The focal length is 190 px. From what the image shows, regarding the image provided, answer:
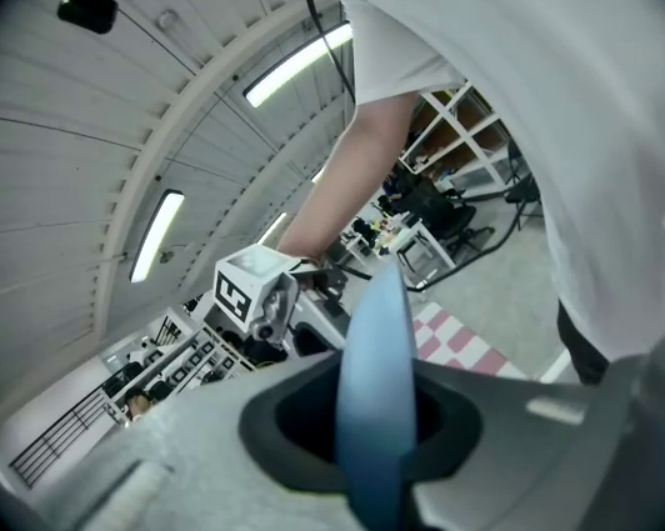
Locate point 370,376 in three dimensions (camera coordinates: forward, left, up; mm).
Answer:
(82, -17, -53)

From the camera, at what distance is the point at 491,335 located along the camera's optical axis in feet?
3.730

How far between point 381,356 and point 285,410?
0.164 feet

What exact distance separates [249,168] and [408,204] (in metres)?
2.452

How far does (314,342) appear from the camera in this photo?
0.721 ft

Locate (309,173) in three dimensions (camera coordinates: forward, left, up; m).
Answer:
(4.445, 0.604, 2.320)

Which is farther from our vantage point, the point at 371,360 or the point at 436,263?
the point at 436,263

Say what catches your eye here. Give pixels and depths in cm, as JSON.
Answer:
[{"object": "plate", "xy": [375, 409], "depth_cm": 7.2}]

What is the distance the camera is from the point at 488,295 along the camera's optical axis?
1395 mm

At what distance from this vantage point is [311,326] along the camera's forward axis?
0.200 metres

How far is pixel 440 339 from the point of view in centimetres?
55.9

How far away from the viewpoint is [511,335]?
0.992m

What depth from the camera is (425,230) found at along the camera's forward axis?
1.869 metres

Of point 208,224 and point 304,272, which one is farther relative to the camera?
point 208,224

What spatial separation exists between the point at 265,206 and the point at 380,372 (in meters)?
4.473

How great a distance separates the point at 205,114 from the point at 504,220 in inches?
140.52

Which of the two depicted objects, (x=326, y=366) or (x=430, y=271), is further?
(x=430, y=271)

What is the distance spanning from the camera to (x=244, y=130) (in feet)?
6.539
